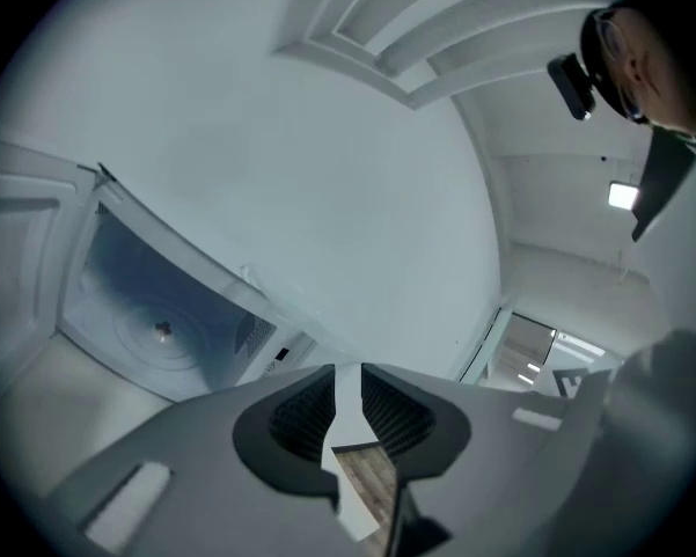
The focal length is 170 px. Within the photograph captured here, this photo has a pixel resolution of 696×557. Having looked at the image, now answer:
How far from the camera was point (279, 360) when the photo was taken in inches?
9.23

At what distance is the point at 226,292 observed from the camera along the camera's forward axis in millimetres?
180

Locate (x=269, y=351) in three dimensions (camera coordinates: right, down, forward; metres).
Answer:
(-0.111, 0.102, 0.224)

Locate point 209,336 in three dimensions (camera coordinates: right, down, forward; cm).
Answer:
(-31.6, 13.0, 32.7)

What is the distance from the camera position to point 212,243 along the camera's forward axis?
0.530ft

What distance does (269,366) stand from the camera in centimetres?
22.8

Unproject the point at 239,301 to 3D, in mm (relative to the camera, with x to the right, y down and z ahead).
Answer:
(-130, 27, 189)

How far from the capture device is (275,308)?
0.701 feet

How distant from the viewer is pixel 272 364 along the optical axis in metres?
0.23

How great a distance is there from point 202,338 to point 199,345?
2.4 centimetres

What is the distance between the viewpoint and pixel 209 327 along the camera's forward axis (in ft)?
1.15

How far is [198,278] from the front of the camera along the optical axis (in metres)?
0.16

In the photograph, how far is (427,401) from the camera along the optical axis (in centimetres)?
6.2
